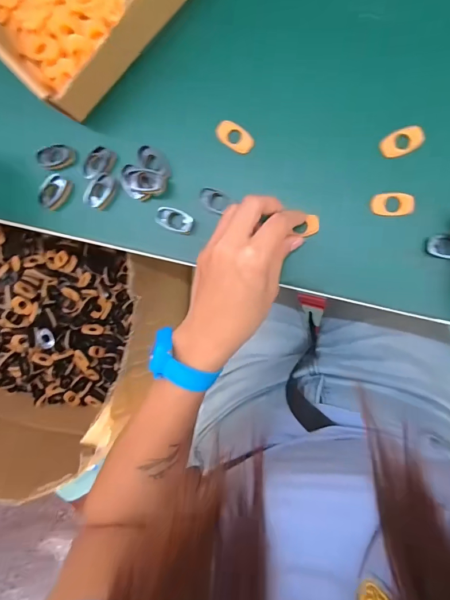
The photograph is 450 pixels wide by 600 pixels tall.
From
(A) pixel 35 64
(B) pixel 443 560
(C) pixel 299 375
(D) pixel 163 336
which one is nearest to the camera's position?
(B) pixel 443 560

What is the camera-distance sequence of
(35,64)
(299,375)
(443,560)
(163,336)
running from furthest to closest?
(299,375) → (35,64) → (163,336) → (443,560)

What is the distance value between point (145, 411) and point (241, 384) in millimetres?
177

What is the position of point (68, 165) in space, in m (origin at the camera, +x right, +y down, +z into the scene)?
(-0.145, -0.125, 0.353)

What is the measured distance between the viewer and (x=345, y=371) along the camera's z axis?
1.482 feet

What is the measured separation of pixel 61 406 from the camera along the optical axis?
69.0cm

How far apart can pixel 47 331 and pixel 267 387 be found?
0.37 metres

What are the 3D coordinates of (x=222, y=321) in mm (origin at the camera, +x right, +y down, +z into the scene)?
(-1, 16, 281)

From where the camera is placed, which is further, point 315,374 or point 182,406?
point 315,374

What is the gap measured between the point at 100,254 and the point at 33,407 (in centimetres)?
29.4

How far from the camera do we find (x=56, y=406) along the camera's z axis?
0.69 meters

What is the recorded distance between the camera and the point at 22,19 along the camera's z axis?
1.133ft

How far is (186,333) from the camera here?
0.30 m

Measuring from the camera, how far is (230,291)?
0.891ft

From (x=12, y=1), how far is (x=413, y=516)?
1.646ft

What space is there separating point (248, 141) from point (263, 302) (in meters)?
0.14

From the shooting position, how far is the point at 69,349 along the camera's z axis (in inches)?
25.13

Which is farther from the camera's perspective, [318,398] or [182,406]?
[318,398]

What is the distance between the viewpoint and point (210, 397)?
47.9 cm

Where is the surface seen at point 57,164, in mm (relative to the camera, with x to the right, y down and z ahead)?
(-155, -125, 351)

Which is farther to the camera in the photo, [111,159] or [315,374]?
[315,374]

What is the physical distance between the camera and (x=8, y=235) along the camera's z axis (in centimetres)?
62.0

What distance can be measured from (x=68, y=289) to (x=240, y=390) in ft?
1.11
